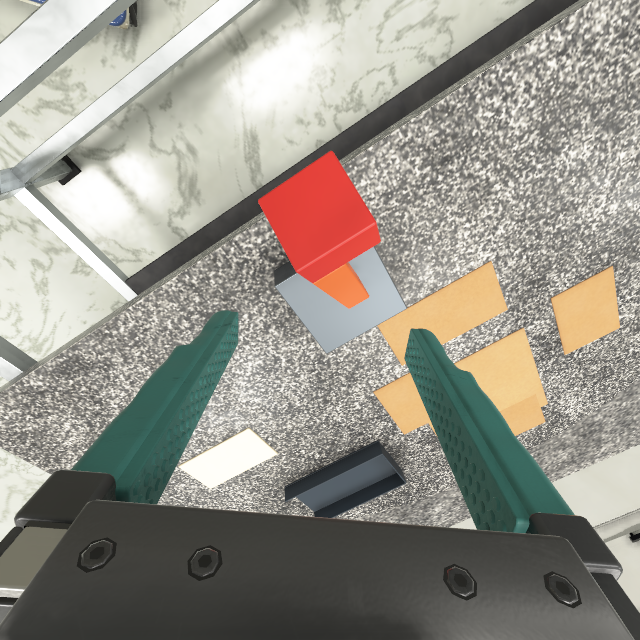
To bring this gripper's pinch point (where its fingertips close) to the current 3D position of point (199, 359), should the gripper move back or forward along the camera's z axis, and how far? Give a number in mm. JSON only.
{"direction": "back", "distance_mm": 47}

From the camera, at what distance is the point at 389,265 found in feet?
1.625

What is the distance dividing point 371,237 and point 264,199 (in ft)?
0.251

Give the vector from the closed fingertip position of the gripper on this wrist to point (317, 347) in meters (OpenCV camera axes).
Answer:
(-0.006, 0.036, 0.384)

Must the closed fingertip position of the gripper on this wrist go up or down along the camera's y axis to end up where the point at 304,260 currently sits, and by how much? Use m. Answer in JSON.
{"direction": "up", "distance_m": 0.046}

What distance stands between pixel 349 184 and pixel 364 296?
0.193 metres

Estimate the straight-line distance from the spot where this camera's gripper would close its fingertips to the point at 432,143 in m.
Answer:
0.359

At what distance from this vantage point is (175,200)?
1083mm

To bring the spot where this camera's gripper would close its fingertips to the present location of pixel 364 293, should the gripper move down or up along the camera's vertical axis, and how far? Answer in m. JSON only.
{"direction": "up", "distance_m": 0.037}

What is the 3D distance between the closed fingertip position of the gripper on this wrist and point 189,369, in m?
0.071

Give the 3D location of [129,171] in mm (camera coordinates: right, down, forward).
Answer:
(-557, -435, 1027)

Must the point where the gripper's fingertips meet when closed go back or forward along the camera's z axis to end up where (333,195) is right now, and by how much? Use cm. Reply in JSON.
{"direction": "forward", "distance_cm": 5.7}

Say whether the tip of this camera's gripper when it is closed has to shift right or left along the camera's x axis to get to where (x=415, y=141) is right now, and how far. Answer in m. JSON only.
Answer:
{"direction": "right", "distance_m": 0.112}

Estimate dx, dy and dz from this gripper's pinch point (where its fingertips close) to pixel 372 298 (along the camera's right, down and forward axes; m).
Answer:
(0.067, -0.036, 0.293)

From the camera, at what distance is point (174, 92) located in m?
0.944

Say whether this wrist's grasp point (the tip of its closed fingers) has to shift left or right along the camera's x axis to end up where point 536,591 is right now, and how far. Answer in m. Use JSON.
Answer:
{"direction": "right", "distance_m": 0.030}

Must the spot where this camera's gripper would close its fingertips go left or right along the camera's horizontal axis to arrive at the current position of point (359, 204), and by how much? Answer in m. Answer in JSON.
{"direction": "right", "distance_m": 0.023}

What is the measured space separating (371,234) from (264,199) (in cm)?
7.6

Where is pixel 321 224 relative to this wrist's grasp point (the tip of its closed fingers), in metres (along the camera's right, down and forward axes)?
(-0.001, -0.069, 0.058)

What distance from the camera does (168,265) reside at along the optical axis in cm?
94.2
